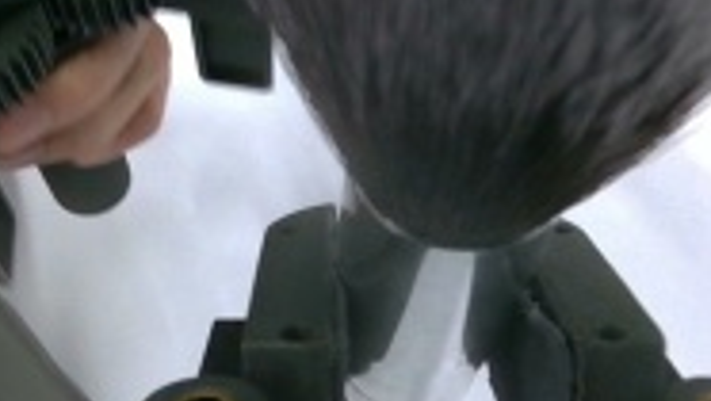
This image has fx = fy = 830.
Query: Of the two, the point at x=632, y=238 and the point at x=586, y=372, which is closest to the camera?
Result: The point at x=586, y=372.
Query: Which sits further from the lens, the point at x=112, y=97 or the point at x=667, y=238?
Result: The point at x=667, y=238.
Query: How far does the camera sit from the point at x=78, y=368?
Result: 26 centimetres.
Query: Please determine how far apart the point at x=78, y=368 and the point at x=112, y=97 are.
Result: 11 centimetres.
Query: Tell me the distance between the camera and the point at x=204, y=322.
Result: 26 centimetres.
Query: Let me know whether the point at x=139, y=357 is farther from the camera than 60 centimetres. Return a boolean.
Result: False
